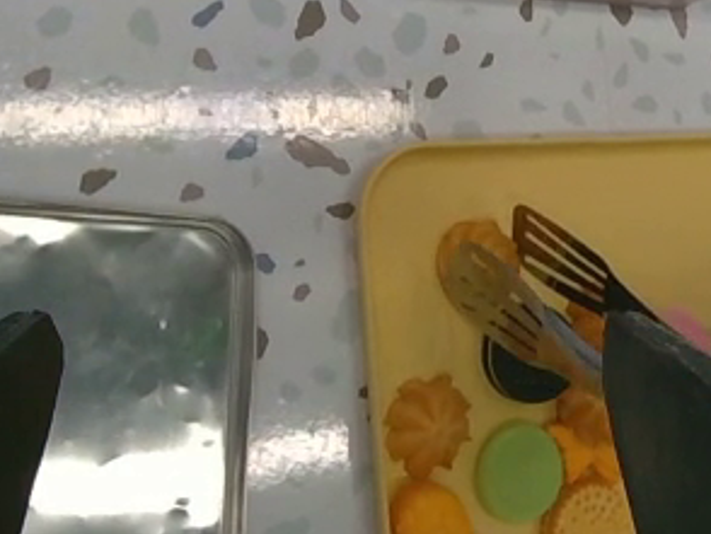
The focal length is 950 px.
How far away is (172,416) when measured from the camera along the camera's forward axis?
0.38 m

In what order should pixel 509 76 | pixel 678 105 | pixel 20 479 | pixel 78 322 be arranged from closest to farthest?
pixel 20 479 → pixel 78 322 → pixel 509 76 → pixel 678 105

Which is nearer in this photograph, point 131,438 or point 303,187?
point 131,438

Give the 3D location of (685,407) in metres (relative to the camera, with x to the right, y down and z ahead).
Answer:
(0.039, 0.016, 0.111)

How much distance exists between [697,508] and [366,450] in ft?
1.03

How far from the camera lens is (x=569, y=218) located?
460 millimetres

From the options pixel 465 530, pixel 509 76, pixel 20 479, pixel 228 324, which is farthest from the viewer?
pixel 509 76

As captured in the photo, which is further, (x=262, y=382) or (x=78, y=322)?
(x=262, y=382)

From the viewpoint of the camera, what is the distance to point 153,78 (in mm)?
378

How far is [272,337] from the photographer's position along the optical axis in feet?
1.31

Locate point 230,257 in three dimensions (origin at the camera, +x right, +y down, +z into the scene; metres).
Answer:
(-0.051, -0.005, 0.389)

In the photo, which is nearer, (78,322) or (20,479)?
(20,479)

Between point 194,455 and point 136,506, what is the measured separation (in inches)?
1.12

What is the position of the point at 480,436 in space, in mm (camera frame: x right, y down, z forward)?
(57, 76, 438)

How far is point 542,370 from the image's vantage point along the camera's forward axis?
441 mm

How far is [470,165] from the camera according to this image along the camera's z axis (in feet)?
1.44

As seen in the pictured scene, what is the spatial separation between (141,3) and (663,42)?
0.912 ft

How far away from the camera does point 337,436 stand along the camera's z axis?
41.1 cm

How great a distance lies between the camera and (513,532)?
1.455 ft

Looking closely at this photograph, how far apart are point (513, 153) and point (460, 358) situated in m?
0.10

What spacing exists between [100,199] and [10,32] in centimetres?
7.2

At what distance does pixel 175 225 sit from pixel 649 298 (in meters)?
0.25

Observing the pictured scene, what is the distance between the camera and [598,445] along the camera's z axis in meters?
0.45
